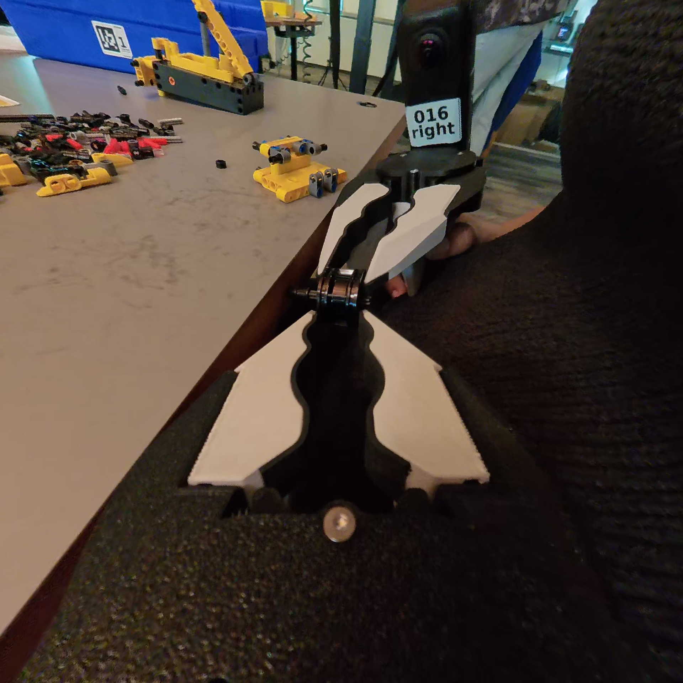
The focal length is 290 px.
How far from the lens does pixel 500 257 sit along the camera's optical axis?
174 mm

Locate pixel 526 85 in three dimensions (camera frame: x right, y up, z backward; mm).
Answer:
(1026, 1420, -1590)

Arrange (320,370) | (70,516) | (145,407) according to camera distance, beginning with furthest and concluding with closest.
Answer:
(320,370), (145,407), (70,516)

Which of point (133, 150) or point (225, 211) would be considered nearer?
point (225, 211)

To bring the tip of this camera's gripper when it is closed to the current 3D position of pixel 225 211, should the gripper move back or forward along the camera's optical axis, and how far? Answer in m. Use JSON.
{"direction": "forward", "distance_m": 0.028}

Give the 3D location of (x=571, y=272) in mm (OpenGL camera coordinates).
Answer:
(91, 27, -113)

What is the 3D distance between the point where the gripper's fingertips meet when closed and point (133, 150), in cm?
20.7

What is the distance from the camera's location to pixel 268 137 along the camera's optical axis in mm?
285

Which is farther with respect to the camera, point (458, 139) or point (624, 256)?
point (458, 139)

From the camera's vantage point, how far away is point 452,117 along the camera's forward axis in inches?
7.96

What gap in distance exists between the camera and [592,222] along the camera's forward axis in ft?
0.371

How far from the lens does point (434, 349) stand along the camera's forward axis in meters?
0.128

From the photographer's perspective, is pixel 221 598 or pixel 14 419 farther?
pixel 14 419

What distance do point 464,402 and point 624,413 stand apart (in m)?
0.038

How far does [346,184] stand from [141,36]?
40.5 centimetres

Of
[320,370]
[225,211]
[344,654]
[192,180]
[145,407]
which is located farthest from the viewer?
[192,180]

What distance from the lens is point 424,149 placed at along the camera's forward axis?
22.7cm

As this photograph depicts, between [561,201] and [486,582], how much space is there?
203 mm

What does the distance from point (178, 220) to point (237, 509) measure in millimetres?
168

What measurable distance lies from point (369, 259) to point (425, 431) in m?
0.152

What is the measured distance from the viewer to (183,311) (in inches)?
4.76

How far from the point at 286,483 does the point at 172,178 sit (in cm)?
22.6

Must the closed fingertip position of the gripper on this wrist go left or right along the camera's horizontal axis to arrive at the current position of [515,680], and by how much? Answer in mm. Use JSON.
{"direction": "right", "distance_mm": 22}

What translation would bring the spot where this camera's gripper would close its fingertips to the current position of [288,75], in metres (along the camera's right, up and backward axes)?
(-0.740, 3.714, -3.860)

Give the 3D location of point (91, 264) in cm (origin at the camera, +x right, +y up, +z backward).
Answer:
(-11.7, 3.6, -13.4)

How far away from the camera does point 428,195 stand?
176 mm

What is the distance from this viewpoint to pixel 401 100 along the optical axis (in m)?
1.882
